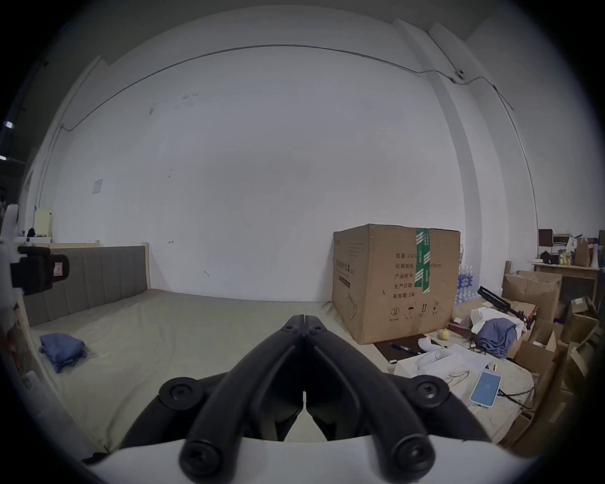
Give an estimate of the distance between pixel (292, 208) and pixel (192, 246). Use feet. approximately 2.6 ft
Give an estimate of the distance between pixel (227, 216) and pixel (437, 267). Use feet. approximately 4.3 ft
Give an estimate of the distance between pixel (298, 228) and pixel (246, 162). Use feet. approximately 2.1 ft
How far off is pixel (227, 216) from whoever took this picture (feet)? approximately 3.9 ft
